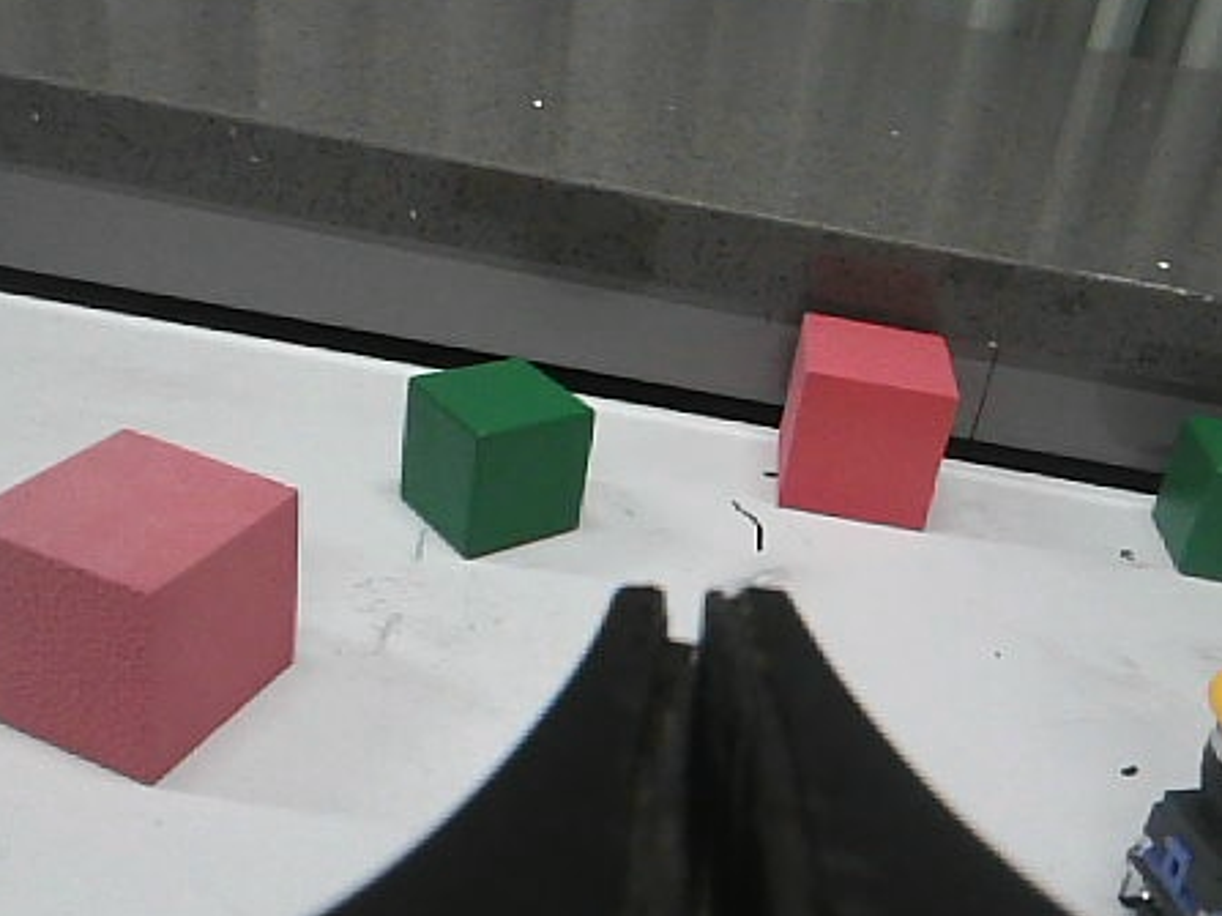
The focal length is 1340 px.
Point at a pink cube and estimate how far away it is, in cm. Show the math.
Position in the image: (127, 578)
Opposite edges: (66, 747), (177, 447)
Size in pixels = sqrt((177 - 66)^2 + (747 - 447)^2) = 320 px
Physical size: about 8.3 cm
Distance from the camera = focal length * physical size / size in pixels = 1340 * 8.3 / 320 = 34.8 cm
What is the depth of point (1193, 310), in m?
0.556
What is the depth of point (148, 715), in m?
0.335
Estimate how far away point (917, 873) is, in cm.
7.5
